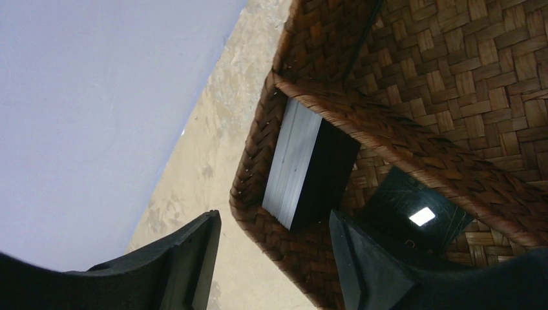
Question: The spot at 115,59 — depth in centimeters? Answer in JSON.
Answer: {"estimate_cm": 24.7}

Question: Distance from the spot at 115,59 to the spot at 424,117 in centimeters? Answer in JSON.
Answer: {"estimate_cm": 25.4}

Question: Is it the spot at 520,240 or the spot at 424,117 that's closer to the camera? Answer in JSON.
Answer: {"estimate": "spot at 520,240"}

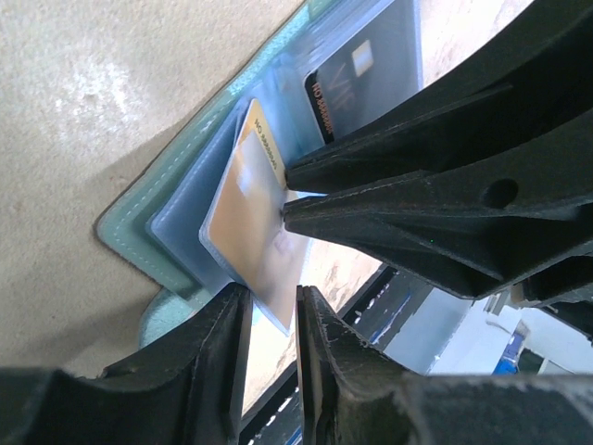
Question: The spot at 461,226 — depth in centimeters? Answer in JSON.
Answer: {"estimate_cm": 13.3}

Question: Distance from the spot at 334,321 to the spot at 500,231 in centimeters? Answer in JSON.
Answer: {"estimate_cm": 6.9}

Question: Is it the spot at 334,321 or the spot at 366,370 that's closer to the camera? Answer in JSON.
Answer: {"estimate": "spot at 366,370"}

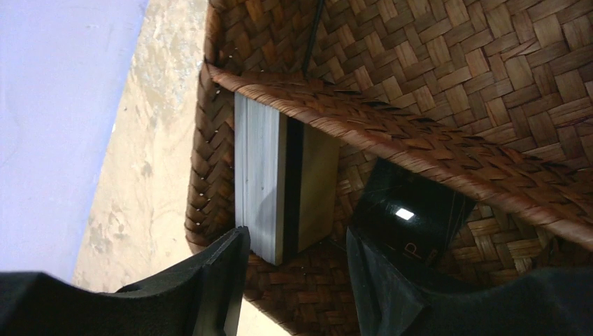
Question: The spot at 515,141 — depth in centimeters? Answer in JSON.
Answer: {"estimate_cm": 13.5}

Question: Distance from the spot at 407,208 to the spot at 459,60 in centimeters? Answer in JSON.
Answer: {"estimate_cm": 7.9}

Question: Is it the spot at 55,235 or the spot at 212,18 that's closer to the camera? Answer in JSON.
Answer: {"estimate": "spot at 212,18"}

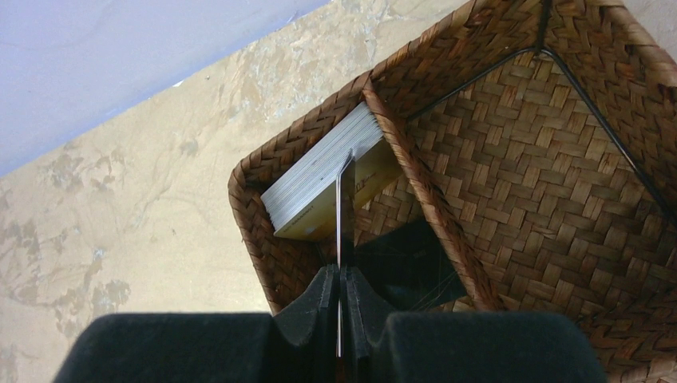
Question: The spot at 155,199 — depth in centimeters? Answer in JSON.
Answer: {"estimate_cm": 32.7}

Question: Distance from the spot at 155,199 to the spot at 433,120 in centimeters? Answer in JSON.
Answer: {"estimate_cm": 26.4}

Question: Is it the spot at 432,125 or the spot at 599,227 that's closer to the camera? Answer in JSON.
Answer: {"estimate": "spot at 599,227"}

